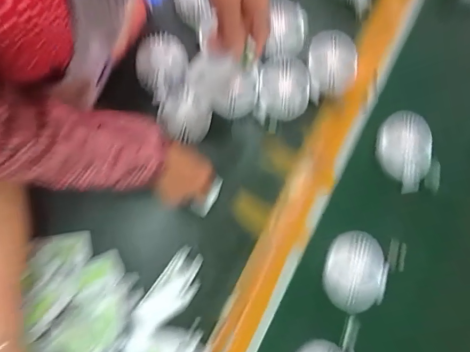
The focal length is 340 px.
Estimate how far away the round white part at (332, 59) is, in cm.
61.3
